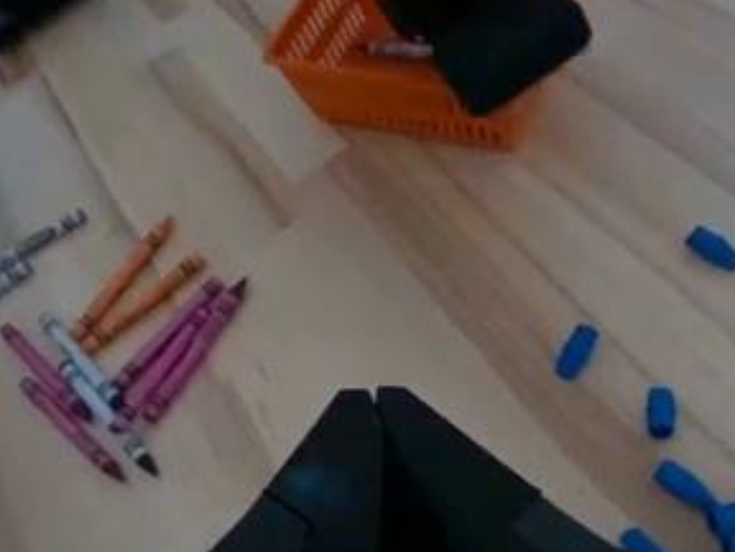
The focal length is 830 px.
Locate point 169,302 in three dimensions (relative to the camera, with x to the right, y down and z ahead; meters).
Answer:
(-0.111, 0.015, 0.457)

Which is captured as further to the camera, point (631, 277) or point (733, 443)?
point (631, 277)

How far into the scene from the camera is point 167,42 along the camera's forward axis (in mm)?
588

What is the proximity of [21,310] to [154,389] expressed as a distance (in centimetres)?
11.8

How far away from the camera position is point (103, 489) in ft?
1.315

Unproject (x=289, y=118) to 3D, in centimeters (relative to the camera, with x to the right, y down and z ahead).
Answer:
(-5.0, -9.7, 51.5)

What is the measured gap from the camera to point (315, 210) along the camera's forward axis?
47.0cm

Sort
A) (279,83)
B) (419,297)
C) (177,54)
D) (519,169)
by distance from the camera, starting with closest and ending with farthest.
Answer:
(419,297) < (519,169) < (279,83) < (177,54)

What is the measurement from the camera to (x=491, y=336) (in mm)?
402

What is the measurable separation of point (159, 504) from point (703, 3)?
0.404m

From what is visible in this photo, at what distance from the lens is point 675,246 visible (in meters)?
0.408

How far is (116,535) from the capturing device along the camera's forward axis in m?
0.386

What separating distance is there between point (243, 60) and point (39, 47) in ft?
0.608

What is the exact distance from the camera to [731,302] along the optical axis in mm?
386

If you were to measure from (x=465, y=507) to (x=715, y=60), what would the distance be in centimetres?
45.1

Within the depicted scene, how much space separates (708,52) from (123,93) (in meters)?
0.369

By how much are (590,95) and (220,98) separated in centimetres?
23.1

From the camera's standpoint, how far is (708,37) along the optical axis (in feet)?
1.558

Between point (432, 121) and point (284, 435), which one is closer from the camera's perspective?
point (284, 435)

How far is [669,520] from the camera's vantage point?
34.0 cm

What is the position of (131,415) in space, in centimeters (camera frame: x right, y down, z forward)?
(-12.1, 7.1, 41.3)

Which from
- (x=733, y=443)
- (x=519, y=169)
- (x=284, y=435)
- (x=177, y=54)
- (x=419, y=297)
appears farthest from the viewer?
(x=177, y=54)

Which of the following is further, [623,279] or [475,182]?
[475,182]
